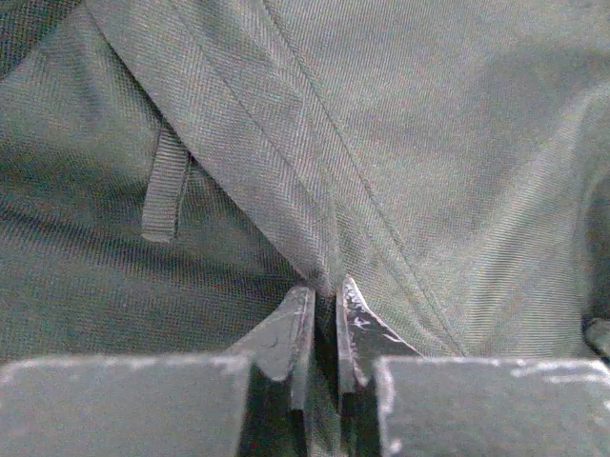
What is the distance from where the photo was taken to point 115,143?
0.392 ft

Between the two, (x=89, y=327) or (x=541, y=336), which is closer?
(x=89, y=327)

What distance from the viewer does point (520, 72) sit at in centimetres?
17.4

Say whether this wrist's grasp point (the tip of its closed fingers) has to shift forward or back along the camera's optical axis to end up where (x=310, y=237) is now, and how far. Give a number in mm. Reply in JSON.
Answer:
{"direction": "back", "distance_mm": 25}

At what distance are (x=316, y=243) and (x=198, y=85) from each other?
0.189 feet

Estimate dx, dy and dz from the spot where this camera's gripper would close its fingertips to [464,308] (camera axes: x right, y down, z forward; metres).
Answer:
(0.057, 0.013, 0.014)

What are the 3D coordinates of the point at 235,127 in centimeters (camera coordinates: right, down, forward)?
(-2.0, -3.0, 12.3)

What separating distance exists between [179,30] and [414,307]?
12.1 centimetres

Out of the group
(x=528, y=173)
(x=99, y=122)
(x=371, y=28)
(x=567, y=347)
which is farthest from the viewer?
(x=567, y=347)

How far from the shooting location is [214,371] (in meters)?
0.034

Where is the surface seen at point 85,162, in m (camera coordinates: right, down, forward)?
(-0.062, -0.019, 0.119)

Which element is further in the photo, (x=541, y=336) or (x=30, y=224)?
(x=541, y=336)

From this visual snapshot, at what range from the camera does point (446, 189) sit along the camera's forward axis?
0.161 m

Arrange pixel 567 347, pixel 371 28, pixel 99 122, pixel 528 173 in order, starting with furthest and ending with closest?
pixel 567 347, pixel 528 173, pixel 371 28, pixel 99 122

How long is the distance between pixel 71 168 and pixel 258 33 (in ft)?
0.221

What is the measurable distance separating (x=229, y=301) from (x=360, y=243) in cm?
4.9

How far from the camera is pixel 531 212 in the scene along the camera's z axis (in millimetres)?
174

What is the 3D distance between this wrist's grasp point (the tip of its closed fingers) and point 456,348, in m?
0.062

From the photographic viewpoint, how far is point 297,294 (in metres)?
0.117

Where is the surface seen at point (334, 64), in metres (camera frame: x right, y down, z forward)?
(0.010, -0.057, 0.142)

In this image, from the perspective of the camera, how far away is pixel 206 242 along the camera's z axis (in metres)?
0.132

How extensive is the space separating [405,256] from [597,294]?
0.126 meters

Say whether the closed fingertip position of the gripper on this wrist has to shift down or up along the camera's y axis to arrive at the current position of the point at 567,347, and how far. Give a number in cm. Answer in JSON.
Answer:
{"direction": "down", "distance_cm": 3.9}

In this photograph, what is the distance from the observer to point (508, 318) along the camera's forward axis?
0.174 metres

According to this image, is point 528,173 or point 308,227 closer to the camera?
point 308,227

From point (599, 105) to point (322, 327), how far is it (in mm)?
174

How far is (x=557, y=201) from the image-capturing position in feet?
0.596
